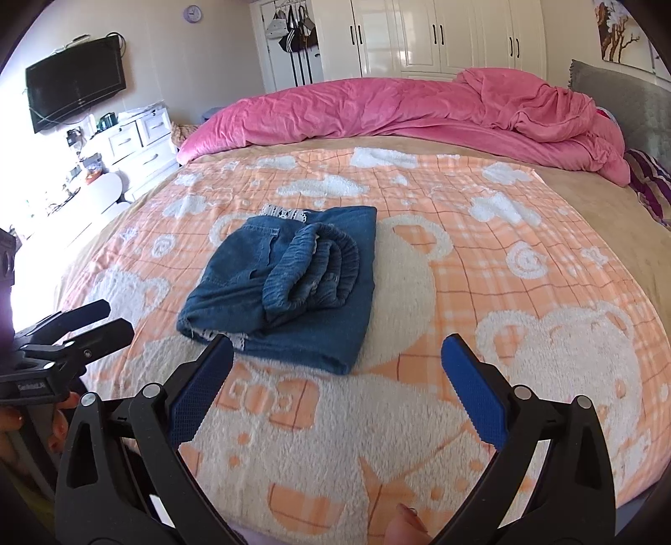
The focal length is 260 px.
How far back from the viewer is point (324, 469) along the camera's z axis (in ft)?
0.479

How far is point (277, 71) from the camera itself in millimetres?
2626

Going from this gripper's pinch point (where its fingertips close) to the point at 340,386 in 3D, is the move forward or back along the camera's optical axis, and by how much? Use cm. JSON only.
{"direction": "forward", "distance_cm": 6.6}

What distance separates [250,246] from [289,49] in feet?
11.246

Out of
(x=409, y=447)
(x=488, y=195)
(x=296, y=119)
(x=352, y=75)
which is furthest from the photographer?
(x=352, y=75)

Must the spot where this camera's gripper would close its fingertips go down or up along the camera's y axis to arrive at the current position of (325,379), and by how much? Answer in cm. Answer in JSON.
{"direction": "down", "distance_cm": 5.8}

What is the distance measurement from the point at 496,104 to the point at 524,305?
2.346 feet

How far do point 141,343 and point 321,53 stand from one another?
9.420 ft

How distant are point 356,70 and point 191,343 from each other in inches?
108.69

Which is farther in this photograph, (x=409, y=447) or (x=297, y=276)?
(x=297, y=276)

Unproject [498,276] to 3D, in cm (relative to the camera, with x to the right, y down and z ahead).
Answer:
(19.0, 1.0, 25.9)

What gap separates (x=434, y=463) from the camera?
0.135 meters

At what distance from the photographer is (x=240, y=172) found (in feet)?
1.973

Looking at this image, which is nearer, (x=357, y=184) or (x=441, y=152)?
(x=357, y=184)

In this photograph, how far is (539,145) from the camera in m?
0.511

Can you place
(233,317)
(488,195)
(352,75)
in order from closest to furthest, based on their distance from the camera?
(233,317), (488,195), (352,75)

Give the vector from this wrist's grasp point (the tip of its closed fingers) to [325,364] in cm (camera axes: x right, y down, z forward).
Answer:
(-0.9, 4.5, 7.7)

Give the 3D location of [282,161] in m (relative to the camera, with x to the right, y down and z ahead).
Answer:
(-0.137, -0.273, 0.617)

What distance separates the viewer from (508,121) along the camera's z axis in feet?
1.775

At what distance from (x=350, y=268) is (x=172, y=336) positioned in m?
0.219

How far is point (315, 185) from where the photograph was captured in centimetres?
49.1

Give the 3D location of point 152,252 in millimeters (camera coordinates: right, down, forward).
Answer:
(-336, -28, 389)

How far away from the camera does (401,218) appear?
36.5 centimetres

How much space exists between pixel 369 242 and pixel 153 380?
29.3 centimetres

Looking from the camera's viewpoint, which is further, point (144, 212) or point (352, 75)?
point (352, 75)

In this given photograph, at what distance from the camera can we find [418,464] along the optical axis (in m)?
0.137

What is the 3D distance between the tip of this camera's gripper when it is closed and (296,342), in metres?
0.084
